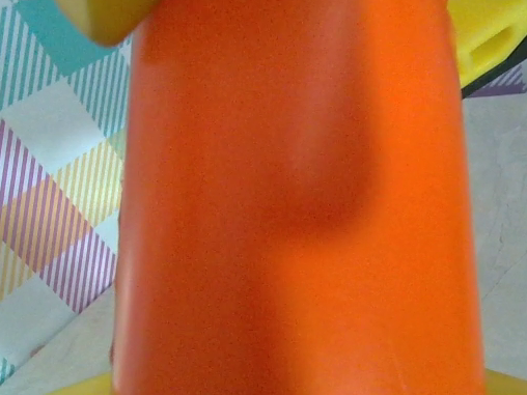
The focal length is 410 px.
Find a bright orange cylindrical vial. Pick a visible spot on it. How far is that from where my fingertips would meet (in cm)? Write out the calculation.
Where the fingertips would meet: at (300, 376), depth ≈ 9.3 cm
Bright orange cylindrical vial: at (303, 242), depth ≈ 4.8 cm
Forward = object depth - fingertip depth = 4.8 - 9.3 = -4.5 cm
Right of the fingertips ≈ 0.0 cm
Down from the fingertips ≈ -3.3 cm
Total distance = sqrt(forward^2 + right^2 + down^2) = sqrt((-4.5)^2 + 0.0^2 + (-3.3)^2) = 5.6 cm
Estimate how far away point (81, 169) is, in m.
0.534
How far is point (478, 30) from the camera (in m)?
0.086
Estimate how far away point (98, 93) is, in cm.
54.1
